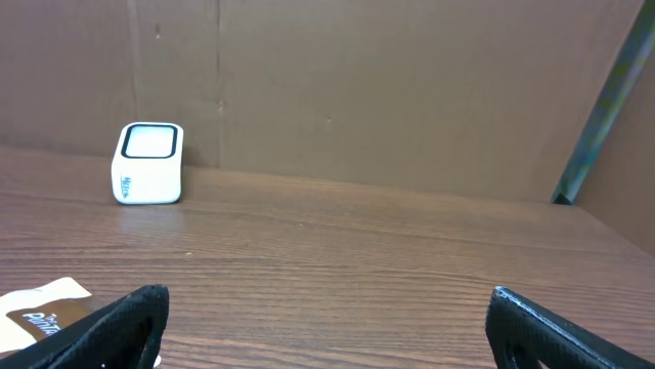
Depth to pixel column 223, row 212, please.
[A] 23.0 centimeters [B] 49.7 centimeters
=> B
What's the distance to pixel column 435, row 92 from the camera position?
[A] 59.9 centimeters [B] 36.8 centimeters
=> A
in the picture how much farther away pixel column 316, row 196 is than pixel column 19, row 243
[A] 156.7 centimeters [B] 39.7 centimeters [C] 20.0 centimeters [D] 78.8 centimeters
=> C
